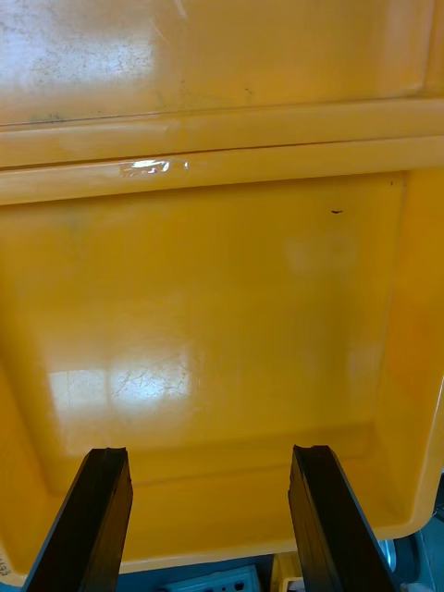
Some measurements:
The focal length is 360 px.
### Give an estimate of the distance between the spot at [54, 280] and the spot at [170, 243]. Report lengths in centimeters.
It comes to 8.6cm.

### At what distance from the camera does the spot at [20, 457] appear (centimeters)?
It's about 29.1cm away.

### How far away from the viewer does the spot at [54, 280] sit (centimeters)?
Its depth is about 25.2cm.

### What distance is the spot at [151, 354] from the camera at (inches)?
Roughly 11.1in.

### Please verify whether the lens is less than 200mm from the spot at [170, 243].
no

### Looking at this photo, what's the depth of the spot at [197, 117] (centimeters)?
The spot at [197, 117] sits about 16.2cm away.

